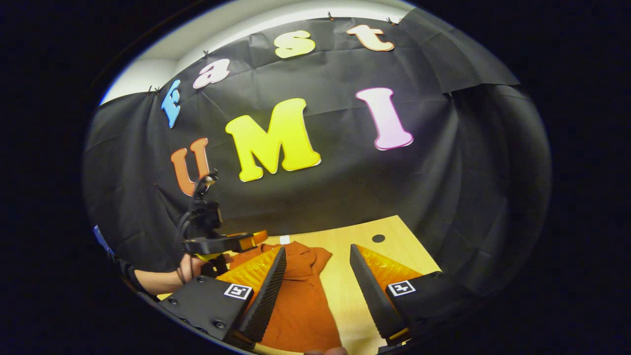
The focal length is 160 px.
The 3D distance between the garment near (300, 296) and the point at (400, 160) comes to 703mm.
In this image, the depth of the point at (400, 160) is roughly 627mm.
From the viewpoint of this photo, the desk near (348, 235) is 646mm away.
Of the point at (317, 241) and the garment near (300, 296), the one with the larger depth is the point at (317, 241).
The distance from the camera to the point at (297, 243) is 633mm.
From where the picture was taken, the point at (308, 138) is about 618mm away.
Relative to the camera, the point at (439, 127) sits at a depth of 567mm.
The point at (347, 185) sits 659mm from the camera.
